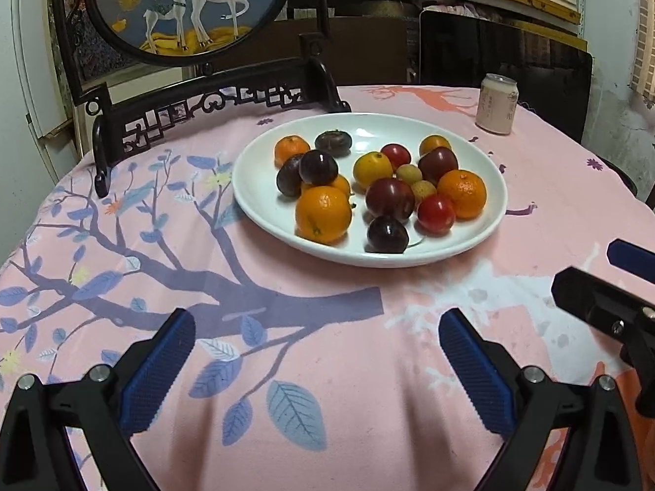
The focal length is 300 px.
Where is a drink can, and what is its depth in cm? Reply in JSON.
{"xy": [497, 103], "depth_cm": 37.9}
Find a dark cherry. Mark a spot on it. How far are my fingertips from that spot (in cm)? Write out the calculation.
Where the fingertips would meet: at (314, 302), depth ≈ 13.1 cm
Dark cherry: at (316, 165), depth ≈ 21.4 cm
Forward = object depth - fingertip depth = 21.4 - 13.1 = 8.3 cm
Right of the fingertips ≈ 0.1 cm
Down from the fingertips ≈ -7.6 cm
Straight-line distance = √(forward² + right² + down²) = √(8.3² + 0.1² + (-7.6)²) = 11.3 cm
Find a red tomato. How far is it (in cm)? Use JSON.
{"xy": [434, 212], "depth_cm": 21.7}
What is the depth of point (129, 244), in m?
0.250
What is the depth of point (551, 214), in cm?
25.1
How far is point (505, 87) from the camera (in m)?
0.362
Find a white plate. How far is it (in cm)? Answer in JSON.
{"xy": [374, 132], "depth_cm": 36.4}
